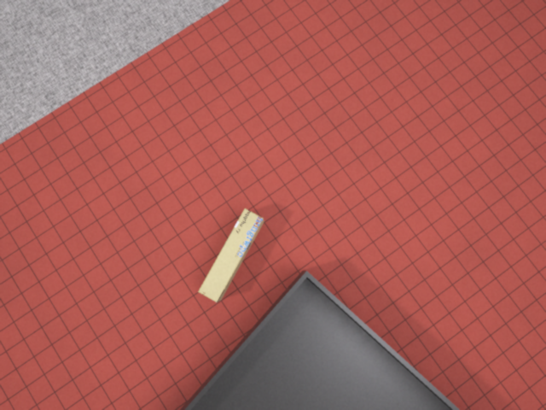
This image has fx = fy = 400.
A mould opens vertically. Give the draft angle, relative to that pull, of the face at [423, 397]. 90°
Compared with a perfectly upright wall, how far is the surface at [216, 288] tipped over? 90°
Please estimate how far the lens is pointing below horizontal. 82°
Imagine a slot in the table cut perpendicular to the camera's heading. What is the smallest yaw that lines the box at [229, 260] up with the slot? 61°
